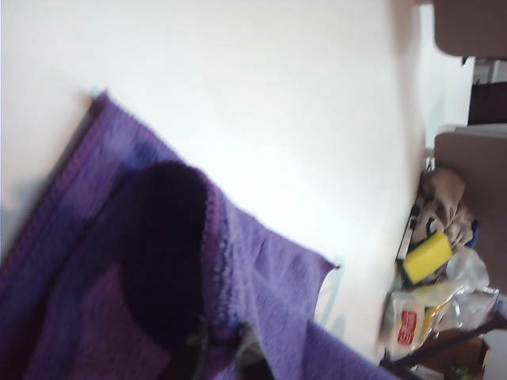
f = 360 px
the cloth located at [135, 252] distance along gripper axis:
4.5 cm
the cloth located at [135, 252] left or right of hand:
left
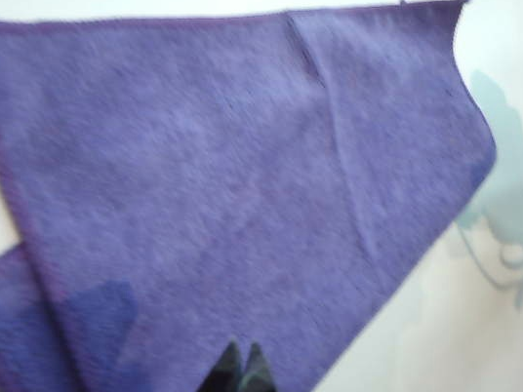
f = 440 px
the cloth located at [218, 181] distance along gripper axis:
9.9 cm
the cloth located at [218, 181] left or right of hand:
left
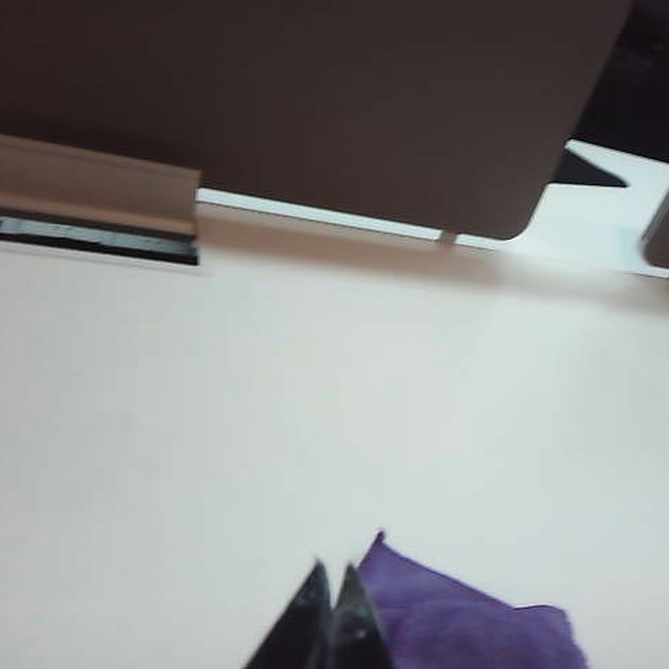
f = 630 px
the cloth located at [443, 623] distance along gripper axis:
15.4 cm
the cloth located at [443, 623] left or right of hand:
right
